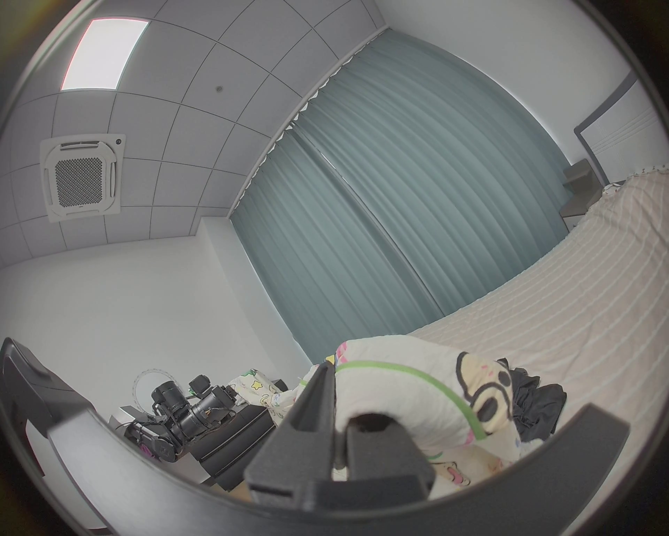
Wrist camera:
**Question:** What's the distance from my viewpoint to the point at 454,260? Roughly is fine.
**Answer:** 4 ft

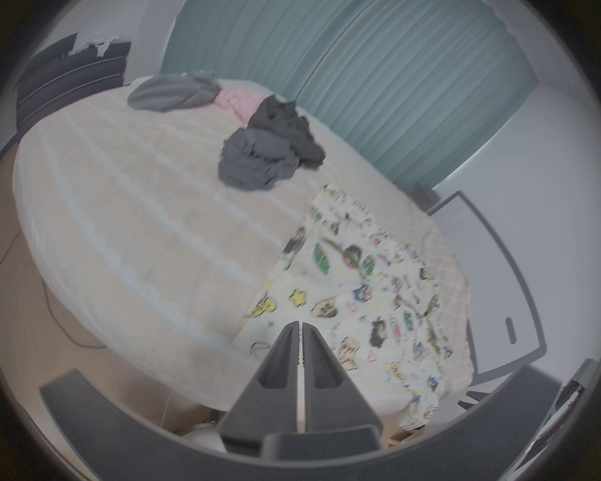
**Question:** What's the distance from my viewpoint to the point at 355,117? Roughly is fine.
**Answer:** 4 ft

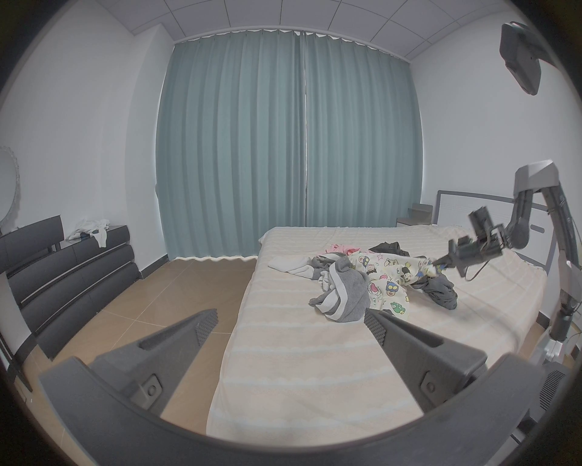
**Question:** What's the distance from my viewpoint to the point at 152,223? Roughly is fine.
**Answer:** 5 ft

